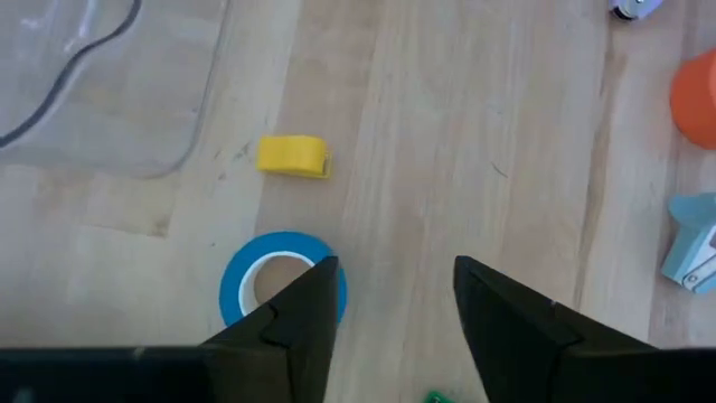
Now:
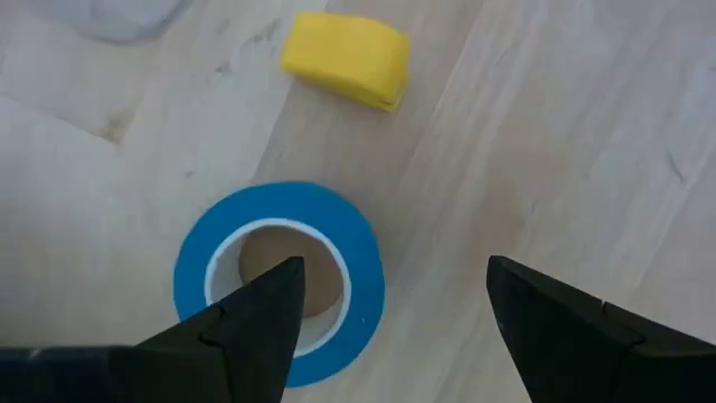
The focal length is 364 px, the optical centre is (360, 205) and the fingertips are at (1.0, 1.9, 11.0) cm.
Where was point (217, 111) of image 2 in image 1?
[223, 202]
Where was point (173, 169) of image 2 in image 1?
[202, 243]
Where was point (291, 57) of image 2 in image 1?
[262, 163]
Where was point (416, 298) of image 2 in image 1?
[369, 290]
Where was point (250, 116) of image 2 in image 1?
[243, 201]
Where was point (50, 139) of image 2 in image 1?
[119, 244]
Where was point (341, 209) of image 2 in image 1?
[309, 240]
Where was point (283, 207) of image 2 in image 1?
[276, 246]
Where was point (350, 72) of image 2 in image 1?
[296, 163]
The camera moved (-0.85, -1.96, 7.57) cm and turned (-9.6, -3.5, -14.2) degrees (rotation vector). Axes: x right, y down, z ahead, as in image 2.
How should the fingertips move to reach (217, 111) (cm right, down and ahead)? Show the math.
In image 1: (223, 202)
Lens distortion: small
With the camera's turn undone = (223, 202) rotated by (9.6, 3.5, 14.2) degrees = (257, 110)
Shift in x = 257 - 217 = 40 px
Pixels from centre = 257 - 360 = -103 px
Depth = (focal length * move right - pixels from centre * move ahead) / shift = (364 * (-0.85) - (-103) * 7.57) / 40 = (-309.4 - (-779.71)) / 40 = 470.31 / 40 = 11.8 cm
Right of the camera = (x - centre x) * depth / focal length = (217 - 360) * 11.8 / 364 = -4.6 cm
Down from the camera = (y - centre y) * depth / focal length = (111 - 205) * 11.8 / 364 = -3.0 cm
From the fingertips = (right, down, depth) - fingertips = (-4.6, -3.0, 11.8) - (1.0, 1.9, 11.0) = (-5.6, -4.9, 0.8) cm
Between the fingers? no
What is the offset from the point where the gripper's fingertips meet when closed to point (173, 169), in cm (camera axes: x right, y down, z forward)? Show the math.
In image 1: (202, 243)
Lens distortion: small
With the camera's turn undone = (202, 243) rotated by (9.6, 3.5, 14.2) degrees = (230, 146)
Shift in x = 230 - 173 = 57 px
Pixels from centre = 230 - 360 = -130 px
Depth = (focal length * move right - pixels from centre * move ahead) / shift = (364 * (-0.85) - (-130) * 7.57) / 57 = (-309.4 - (-984.1)) / 57 = 674.7 / 57 = 11.8 cm
Right of the camera = (x - centre x) * depth / focal length = (173 - 360) * 11.8 / 364 = -6.1 cm
Down from the camera = (y - centre y) * depth / focal length = (169 - 205) * 11.8 / 364 = -1.2 cm
From the fingertips = (right, down, depth) - fingertips = (-6.1, -1.2, 11.8) - (1.0, 1.9, 11.0) = (-7.1, -3.1, 0.8) cm
Between the fingers? no
